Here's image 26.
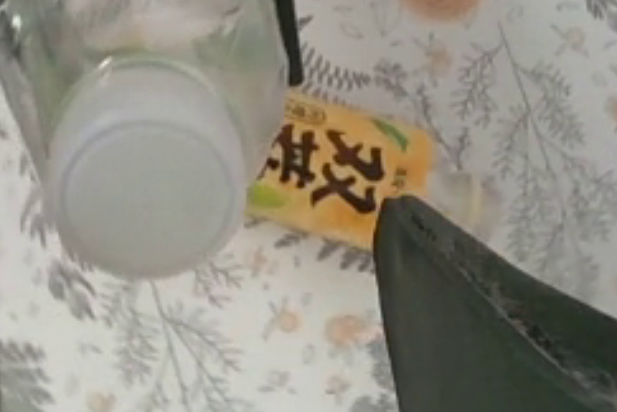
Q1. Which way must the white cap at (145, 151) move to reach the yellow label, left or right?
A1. Right.

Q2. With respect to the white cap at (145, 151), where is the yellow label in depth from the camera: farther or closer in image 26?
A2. Farther.

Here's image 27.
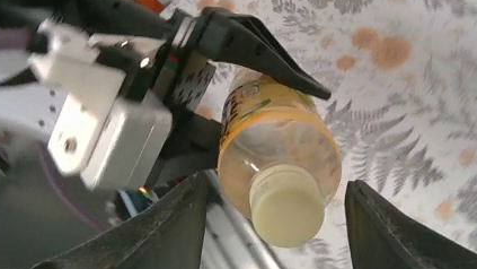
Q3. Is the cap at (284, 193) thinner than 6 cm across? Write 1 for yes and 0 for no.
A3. 1

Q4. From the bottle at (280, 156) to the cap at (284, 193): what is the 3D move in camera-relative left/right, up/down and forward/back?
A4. Right 0.2 cm; down 1.3 cm; back 3.2 cm.

